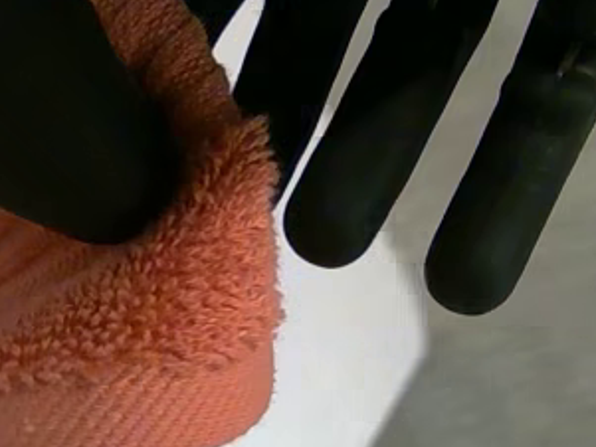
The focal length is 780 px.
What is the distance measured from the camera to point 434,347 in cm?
82.8

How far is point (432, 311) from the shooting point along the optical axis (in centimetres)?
81.5

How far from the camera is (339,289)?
26.69 inches

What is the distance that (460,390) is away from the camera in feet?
2.734

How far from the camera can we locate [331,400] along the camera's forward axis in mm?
605

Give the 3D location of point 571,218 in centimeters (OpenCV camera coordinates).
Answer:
(24.5, -0.3, 73.0)

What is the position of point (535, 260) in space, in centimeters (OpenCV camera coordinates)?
(22.2, 3.6, 75.5)

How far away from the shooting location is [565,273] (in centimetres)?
74.8

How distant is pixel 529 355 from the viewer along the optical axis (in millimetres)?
788

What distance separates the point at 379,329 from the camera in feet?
2.364

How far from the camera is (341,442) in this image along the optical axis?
23.42 inches
